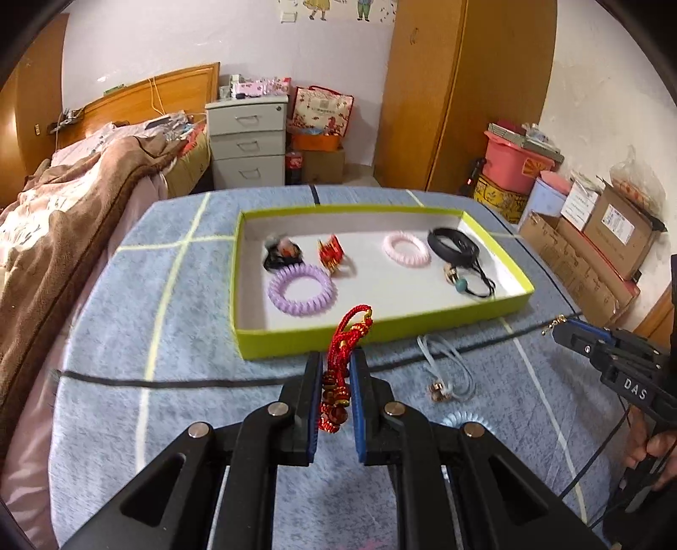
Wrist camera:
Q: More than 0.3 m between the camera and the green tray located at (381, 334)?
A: nope
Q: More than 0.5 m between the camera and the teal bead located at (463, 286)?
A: nope
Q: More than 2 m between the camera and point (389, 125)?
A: nope
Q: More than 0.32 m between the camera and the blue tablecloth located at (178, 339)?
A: nope
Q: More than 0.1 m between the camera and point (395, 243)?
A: yep
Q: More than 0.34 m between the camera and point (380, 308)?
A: nope
